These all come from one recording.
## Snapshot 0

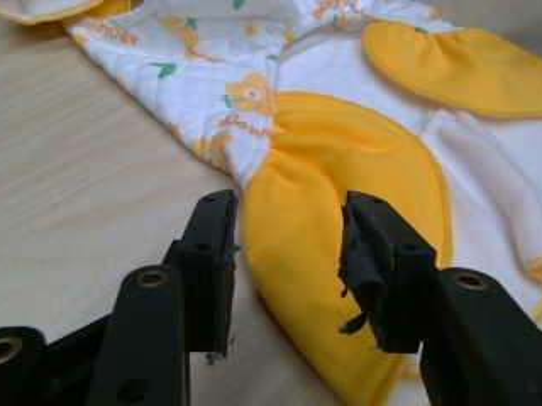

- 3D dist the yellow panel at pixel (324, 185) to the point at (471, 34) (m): 0.162
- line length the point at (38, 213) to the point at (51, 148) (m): 0.034
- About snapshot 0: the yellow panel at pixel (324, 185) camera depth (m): 0.144
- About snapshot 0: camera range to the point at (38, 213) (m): 0.135
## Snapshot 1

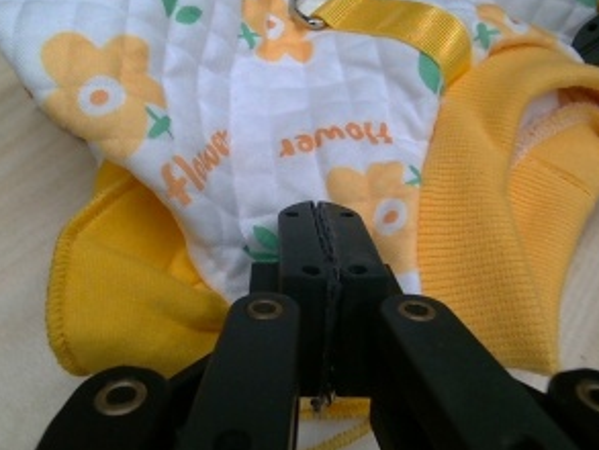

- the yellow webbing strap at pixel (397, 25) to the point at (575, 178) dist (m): 0.062
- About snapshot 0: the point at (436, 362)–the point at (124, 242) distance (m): 0.107
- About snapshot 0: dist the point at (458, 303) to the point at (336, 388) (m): 0.063
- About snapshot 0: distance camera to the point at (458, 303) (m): 0.063
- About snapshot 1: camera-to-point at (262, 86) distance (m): 0.125
